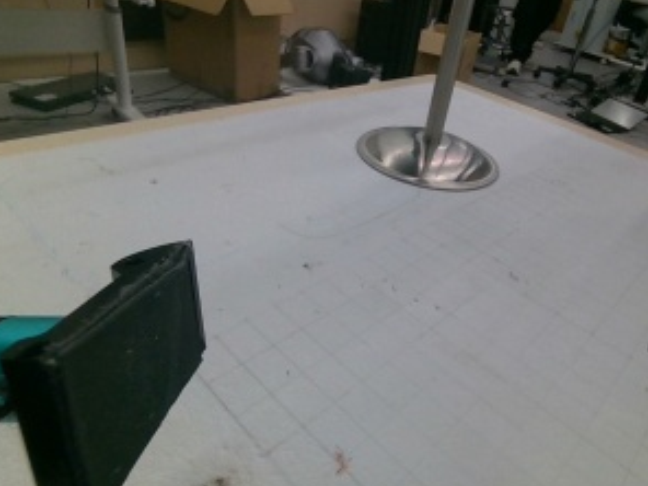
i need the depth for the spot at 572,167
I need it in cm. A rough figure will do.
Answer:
52
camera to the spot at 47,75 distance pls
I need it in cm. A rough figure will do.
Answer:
223
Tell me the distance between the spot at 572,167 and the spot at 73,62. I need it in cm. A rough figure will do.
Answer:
231
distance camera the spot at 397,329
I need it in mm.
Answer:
276
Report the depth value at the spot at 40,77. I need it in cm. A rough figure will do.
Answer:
222
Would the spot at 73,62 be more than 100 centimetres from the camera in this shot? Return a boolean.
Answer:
true
